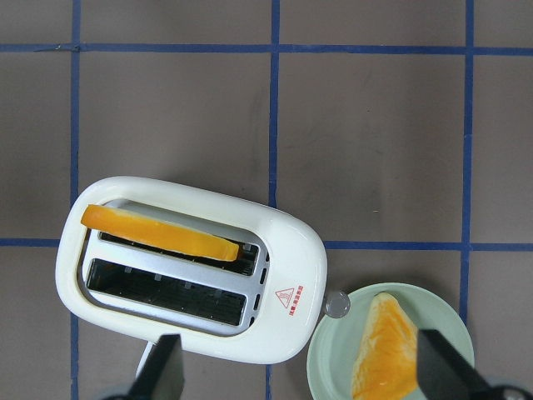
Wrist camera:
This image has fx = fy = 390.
**Question:** Work out how the tool tip must move in its own frame to touch the pale green plate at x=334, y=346.
**Answer:** right by 0.069 m / down by 0.158 m / forward by 0.304 m

**Question:** How far is it from the fingertips to the white two-slot toaster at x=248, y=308?
**Answer:** ~0.162 m

**Question:** Distance the end effector must still advance to draw level with the red triangle warning sticker?
**Answer:** ~0.150 m

